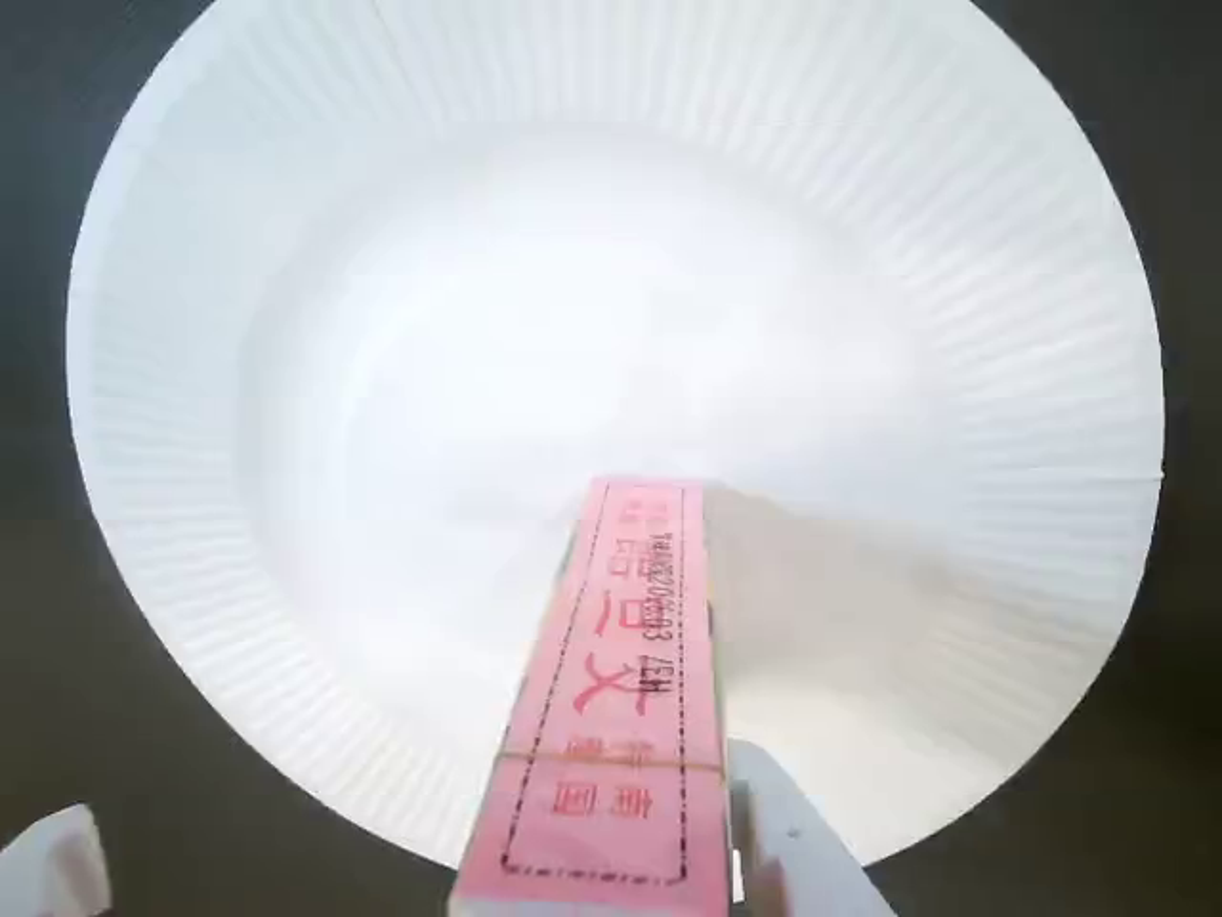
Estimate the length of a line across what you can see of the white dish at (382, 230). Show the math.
Actual size ≈ 18.1 cm
Edge pixels: (81, 458), (1159, 458)
Apparent size = 1159 − 81 = 1078 px
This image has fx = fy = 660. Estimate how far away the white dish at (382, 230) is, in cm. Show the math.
Depth = focal length × actual size / apparent size = 660 × 18.1 / 1078 = 11.1 cm
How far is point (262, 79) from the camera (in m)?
0.096
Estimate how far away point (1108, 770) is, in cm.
12.8
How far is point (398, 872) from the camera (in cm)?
16.5
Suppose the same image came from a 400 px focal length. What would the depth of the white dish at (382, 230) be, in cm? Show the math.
Depth = focal length × actual size / apparent size = 400 × 18.1 / 1078 = 6.7 cm
